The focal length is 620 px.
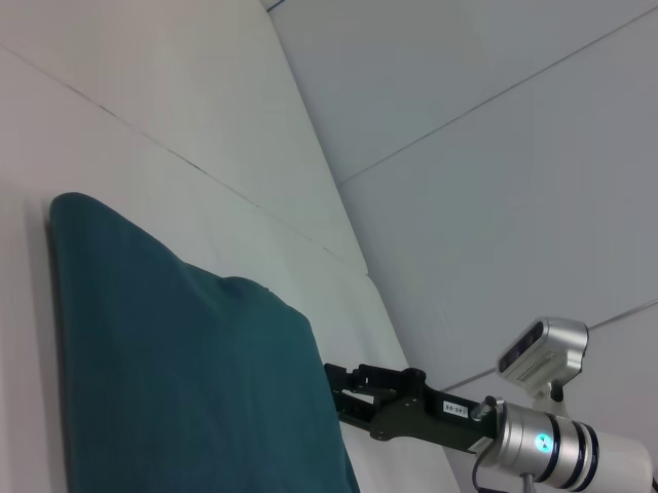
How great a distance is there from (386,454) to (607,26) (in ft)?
2.348

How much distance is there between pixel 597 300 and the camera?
866 mm

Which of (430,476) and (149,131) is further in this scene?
(430,476)

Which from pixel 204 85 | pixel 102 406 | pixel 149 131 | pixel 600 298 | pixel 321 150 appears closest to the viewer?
pixel 102 406

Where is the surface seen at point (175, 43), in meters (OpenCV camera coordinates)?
(-0.156, -0.220, 0.669)

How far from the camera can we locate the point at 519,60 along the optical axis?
3.240 feet

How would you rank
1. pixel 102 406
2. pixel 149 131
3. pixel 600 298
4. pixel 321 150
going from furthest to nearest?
1. pixel 321 150
2. pixel 600 298
3. pixel 149 131
4. pixel 102 406

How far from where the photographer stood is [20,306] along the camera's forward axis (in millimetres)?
303

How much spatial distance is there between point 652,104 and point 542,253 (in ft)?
0.849

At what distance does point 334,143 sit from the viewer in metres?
1.088

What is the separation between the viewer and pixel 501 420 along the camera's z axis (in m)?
0.536

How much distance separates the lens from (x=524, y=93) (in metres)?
0.972

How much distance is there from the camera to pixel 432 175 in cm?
100.5

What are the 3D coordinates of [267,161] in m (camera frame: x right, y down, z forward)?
(-0.067, -0.110, 0.768)

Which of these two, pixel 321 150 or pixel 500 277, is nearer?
pixel 500 277

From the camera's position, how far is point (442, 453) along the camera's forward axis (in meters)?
0.856

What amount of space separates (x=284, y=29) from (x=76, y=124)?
82.8 centimetres

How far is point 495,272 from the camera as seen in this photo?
0.930 meters

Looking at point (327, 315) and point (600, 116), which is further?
point (600, 116)

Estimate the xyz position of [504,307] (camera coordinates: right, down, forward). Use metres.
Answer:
(0.264, 0.083, 0.915)

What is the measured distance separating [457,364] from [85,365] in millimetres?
704

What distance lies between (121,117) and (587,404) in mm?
694

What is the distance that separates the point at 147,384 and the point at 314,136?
2.645 ft
